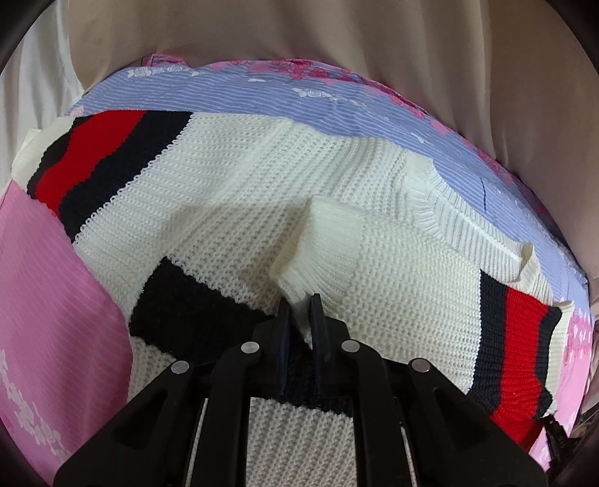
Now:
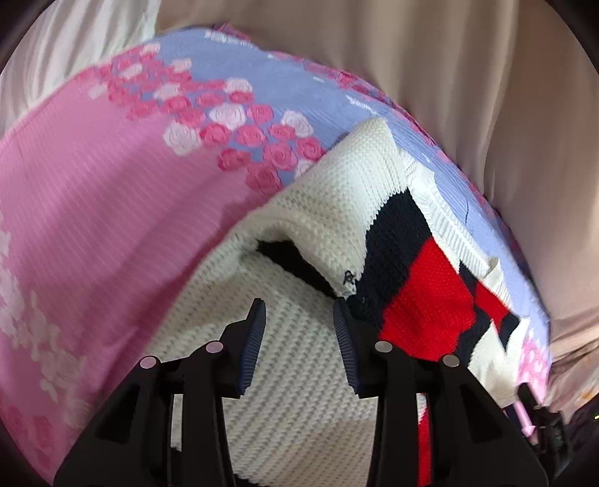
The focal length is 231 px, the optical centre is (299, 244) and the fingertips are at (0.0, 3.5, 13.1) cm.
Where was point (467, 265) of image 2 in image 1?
[495, 271]
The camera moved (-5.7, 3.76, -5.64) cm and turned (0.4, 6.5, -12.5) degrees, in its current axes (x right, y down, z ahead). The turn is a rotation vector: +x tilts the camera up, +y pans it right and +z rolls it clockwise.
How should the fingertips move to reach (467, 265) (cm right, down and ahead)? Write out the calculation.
Same point in image 1: (495, 271)
Lens distortion: too large to triangulate
Depth by eye ≈ 23.2 cm
Right of the camera ≈ 21.1 cm
Down from the camera ≈ 2.6 cm
From the fingertips = (right, down, depth) - fingertips = (21.1, 2.6, 23.2) - (0.0, 3.5, 13.1) = (21.1, -0.9, 10.1) cm
Between the fingers? no
